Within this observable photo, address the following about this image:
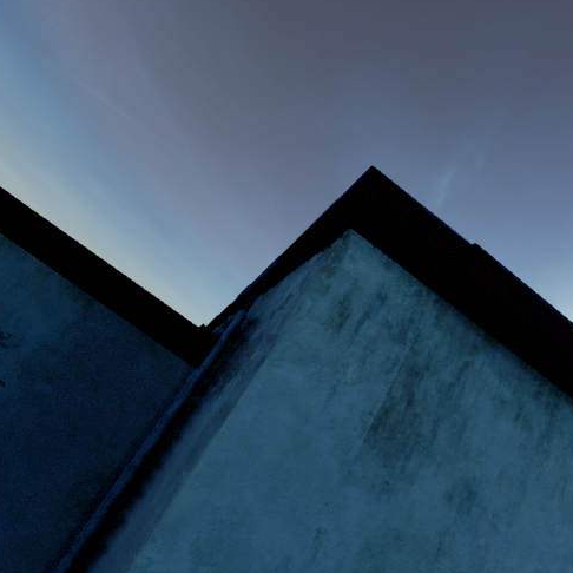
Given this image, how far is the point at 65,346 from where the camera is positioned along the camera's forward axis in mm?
2634

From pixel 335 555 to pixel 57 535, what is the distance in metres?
2.07

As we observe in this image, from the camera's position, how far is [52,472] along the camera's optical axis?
2459 millimetres

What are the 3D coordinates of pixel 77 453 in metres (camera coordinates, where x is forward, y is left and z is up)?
(2.53, 1.44, -1.15)

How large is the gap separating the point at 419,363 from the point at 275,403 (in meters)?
0.66

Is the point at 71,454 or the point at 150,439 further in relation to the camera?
the point at 71,454

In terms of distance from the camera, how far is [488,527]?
1581 mm

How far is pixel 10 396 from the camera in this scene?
2470mm

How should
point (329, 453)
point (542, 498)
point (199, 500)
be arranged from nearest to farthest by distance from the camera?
point (199, 500)
point (329, 453)
point (542, 498)

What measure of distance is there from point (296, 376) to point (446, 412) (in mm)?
682

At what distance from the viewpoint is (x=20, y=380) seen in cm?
251

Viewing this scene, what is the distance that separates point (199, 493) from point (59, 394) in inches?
71.8

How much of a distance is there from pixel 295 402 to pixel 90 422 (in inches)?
74.4

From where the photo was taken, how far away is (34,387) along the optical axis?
8.29ft

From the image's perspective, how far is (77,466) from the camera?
2511 millimetres

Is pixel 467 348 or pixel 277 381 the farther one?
pixel 467 348

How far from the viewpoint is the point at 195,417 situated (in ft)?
6.61

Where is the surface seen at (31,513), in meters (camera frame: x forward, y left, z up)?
(2.38, 1.66, -1.48)

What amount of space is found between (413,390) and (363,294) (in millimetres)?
450

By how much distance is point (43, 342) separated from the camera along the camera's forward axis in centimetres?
260

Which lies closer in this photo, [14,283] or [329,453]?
[329,453]

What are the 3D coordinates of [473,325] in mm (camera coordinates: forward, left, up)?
(1766, -850, -183)

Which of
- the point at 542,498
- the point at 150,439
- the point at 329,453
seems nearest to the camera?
the point at 329,453
